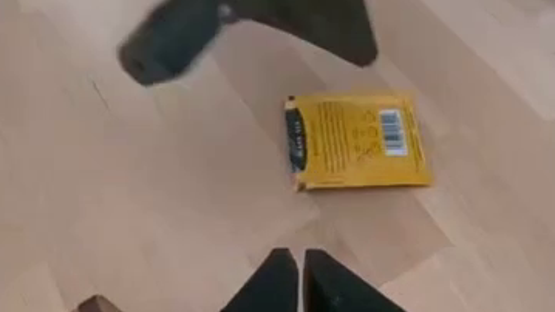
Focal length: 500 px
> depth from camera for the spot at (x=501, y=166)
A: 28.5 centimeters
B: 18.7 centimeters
A
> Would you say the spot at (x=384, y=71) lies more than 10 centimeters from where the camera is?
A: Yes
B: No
A
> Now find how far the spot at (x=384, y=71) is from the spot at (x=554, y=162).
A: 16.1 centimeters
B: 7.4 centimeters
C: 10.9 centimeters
C
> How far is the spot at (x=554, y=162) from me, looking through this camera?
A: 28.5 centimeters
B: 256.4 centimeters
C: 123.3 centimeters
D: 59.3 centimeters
A
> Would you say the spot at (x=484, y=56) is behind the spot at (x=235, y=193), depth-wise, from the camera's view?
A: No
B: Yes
B
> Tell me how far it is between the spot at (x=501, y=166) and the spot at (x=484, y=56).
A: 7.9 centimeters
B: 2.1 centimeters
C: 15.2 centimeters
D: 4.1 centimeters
A
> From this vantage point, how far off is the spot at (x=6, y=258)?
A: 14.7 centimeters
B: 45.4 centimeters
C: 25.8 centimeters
C
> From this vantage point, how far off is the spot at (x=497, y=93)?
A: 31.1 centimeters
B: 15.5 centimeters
A
